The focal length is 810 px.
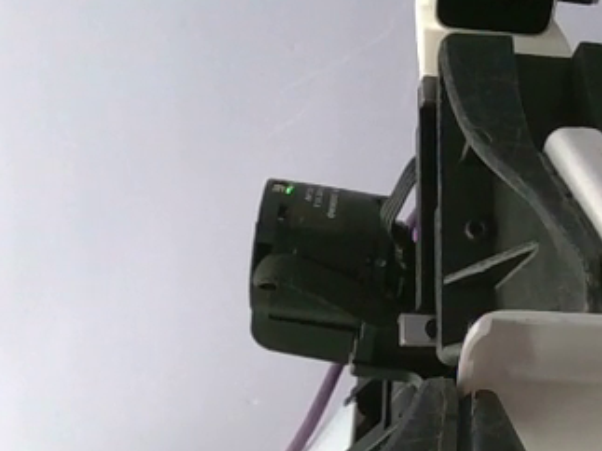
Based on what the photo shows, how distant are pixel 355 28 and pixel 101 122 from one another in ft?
0.747

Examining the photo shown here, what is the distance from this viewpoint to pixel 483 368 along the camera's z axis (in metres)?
0.137

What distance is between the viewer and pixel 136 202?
2.464ft

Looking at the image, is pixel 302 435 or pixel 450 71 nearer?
pixel 450 71

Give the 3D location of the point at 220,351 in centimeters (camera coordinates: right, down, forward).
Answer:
(-7.0, 11.7, 76.6)

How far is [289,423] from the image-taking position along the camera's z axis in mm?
772

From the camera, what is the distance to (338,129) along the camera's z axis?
2.362 feet

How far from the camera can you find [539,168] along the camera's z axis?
0.199 metres

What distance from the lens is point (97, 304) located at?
30.38 inches

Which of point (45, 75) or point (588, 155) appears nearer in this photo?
point (588, 155)

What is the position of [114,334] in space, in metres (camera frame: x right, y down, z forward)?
(-0.163, 0.101, 0.775)

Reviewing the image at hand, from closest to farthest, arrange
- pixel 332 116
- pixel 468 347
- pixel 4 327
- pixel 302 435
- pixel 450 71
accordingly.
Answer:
pixel 468 347, pixel 450 71, pixel 302 435, pixel 332 116, pixel 4 327

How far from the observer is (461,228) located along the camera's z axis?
23.2 cm

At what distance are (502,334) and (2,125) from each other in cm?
68.2

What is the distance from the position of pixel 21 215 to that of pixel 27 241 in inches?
0.90

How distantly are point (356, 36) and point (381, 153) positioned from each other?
0.100 metres

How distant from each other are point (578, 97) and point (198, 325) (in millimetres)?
568

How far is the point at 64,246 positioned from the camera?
76.5cm

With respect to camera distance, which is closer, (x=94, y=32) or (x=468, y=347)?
(x=468, y=347)

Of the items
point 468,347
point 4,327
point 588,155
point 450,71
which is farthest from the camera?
point 4,327

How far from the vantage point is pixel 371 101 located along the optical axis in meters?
0.713

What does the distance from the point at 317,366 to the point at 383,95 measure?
25.3 centimetres

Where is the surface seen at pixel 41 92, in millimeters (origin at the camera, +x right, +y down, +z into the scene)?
(-207, -107, 742)
